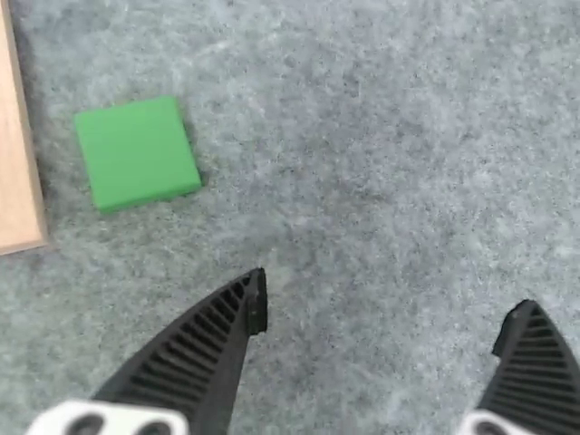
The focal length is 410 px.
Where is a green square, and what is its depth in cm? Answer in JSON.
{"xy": [137, 152], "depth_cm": 14.6}
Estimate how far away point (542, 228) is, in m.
0.187
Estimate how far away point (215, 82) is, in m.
0.166
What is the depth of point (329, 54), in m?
0.180
